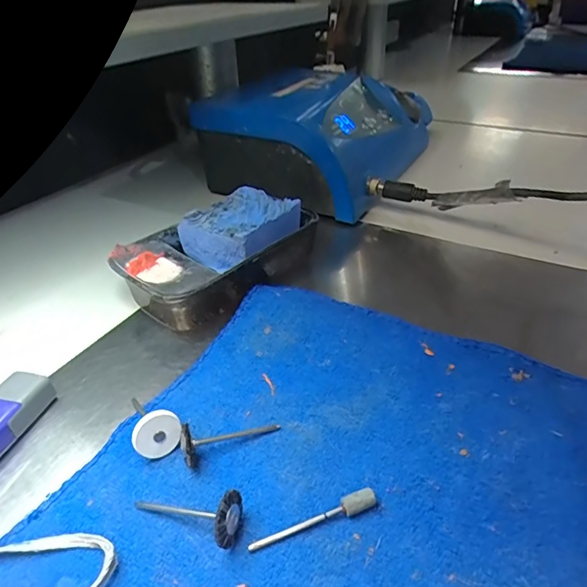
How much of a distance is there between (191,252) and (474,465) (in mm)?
207

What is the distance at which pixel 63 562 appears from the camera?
158 mm

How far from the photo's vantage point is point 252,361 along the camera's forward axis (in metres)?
0.24

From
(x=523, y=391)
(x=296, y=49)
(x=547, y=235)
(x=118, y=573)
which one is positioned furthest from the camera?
(x=296, y=49)

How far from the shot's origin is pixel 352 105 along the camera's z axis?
401mm

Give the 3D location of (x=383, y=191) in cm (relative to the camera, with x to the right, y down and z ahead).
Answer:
(7.4, -8.4, 37.4)

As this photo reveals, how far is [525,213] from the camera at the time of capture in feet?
1.12

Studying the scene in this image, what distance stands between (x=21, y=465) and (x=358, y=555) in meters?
0.14

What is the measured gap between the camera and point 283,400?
0.22 m

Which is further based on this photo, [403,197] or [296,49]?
[296,49]

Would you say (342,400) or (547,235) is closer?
(342,400)

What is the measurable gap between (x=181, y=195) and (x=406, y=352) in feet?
0.93

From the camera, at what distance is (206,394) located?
22.0 centimetres

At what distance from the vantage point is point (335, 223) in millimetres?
371

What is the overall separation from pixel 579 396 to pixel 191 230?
0.23 meters

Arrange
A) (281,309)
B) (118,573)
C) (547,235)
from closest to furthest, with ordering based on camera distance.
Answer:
(118,573) → (281,309) → (547,235)

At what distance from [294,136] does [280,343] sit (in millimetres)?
181

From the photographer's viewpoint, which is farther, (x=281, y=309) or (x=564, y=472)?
(x=281, y=309)

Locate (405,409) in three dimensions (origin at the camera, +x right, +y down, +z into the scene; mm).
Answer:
(52, 54, 209)

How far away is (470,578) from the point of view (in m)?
0.15

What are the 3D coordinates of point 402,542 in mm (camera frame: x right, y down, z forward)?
(39, 88, 161)

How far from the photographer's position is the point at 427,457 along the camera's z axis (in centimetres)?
18.8

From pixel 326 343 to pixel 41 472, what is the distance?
0.470 feet
